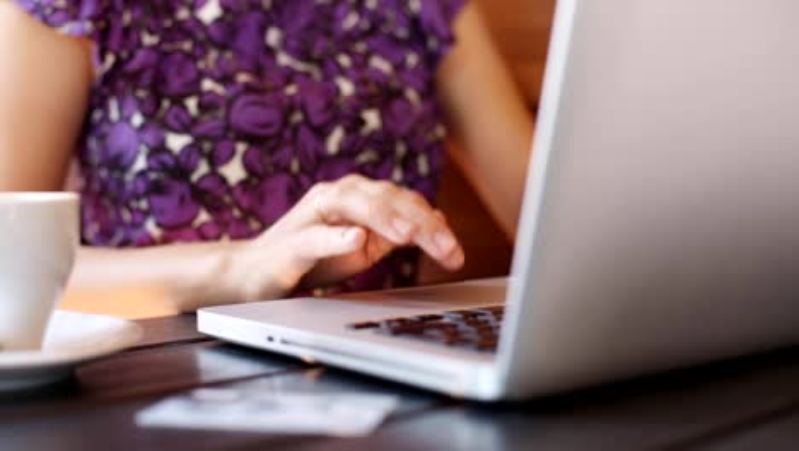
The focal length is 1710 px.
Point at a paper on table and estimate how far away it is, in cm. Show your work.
Position in the image: (270, 412)
Edges: (140, 412), (390, 412)
Size in the image = 390 − 140 = 250 px
Physical size ≈ 12.0 cm
Depth = focal length × physical size / size in the image = 1710 × 12.0 / 250 = 82.1 cm
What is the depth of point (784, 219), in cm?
88.7
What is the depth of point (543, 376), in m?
0.811
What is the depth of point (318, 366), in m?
0.913
